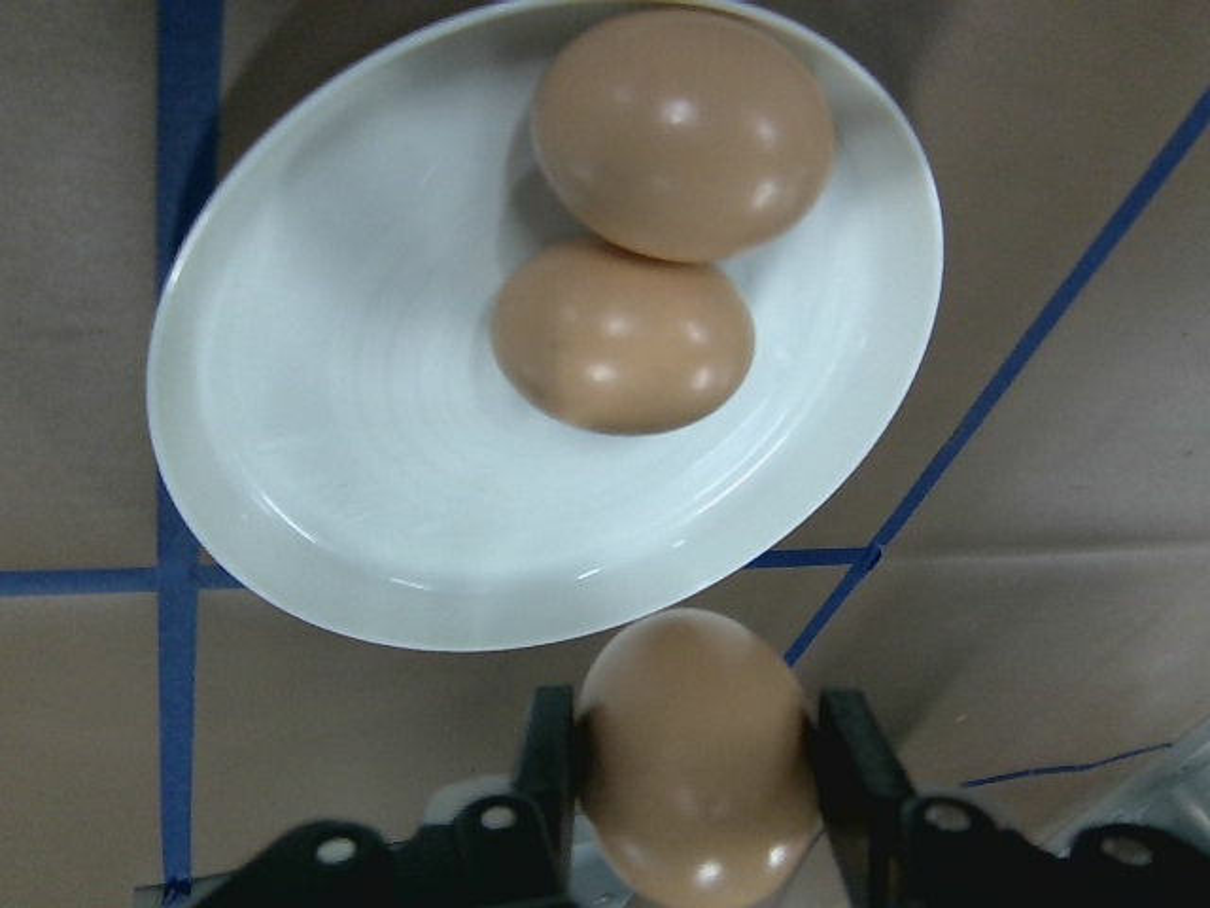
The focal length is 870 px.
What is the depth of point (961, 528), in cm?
34.1
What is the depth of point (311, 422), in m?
0.204
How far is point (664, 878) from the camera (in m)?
0.133
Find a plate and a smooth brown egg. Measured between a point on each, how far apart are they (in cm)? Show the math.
Plate: pixel (350, 454), depth ≈ 21.4 cm
Smooth brown egg: pixel (619, 341), depth ≈ 17.1 cm
Offset in the image plane ≈ 6.9 cm
Depth offset = 21.4 − 17.1 = 4.3 cm
Total distance = √(offset in the image plane² + depth offset²) = √(6.9² + 4.3²) = 8.1 cm
